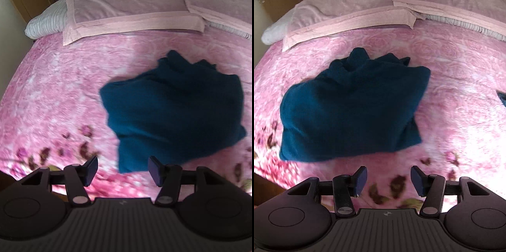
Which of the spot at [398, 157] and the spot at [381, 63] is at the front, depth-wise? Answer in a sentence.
Of the spot at [398, 157] and the spot at [381, 63], the one in front from the camera's view is the spot at [398, 157].

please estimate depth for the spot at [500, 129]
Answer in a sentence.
The spot at [500, 129] sits 35.7 cm from the camera.

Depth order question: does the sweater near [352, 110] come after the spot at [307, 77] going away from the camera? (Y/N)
N

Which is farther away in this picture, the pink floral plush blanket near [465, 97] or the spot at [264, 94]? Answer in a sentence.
Seen from the camera, of the pink floral plush blanket near [465, 97] and the spot at [264, 94] the further one is the spot at [264, 94].

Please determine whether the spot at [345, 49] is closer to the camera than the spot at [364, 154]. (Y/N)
N

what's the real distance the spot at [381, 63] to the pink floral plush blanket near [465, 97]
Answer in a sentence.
The spot at [381, 63] and the pink floral plush blanket near [465, 97] are 29.4 cm apart.

